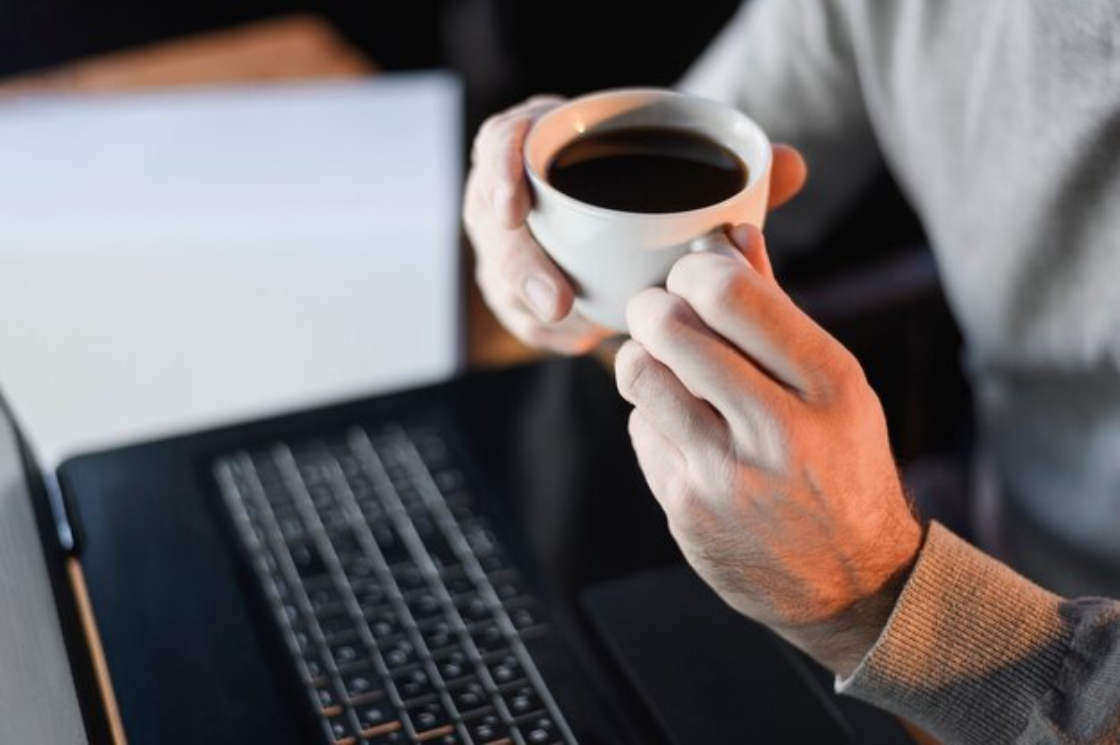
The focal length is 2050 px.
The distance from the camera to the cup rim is 0.805 m.
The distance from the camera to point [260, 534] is 0.874 m.
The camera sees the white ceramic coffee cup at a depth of 0.732 m.
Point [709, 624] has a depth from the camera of 0.836 m.
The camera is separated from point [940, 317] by 1.073 m.
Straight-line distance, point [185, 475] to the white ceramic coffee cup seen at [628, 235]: 0.275 m.
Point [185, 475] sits 0.906 m from the camera.
